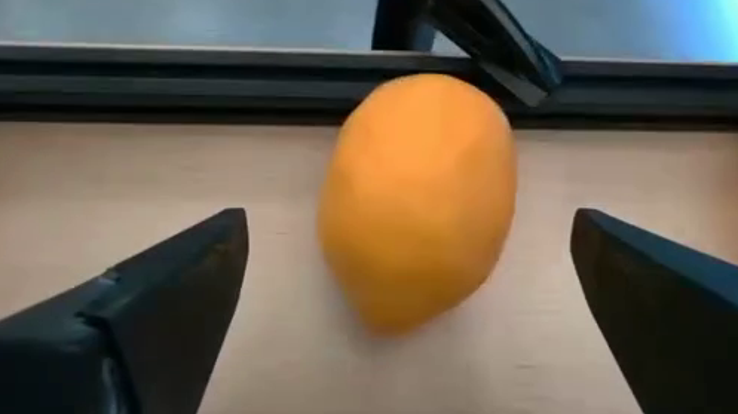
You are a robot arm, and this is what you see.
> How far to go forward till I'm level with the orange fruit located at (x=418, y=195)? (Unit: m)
About 0.019 m, forward only.
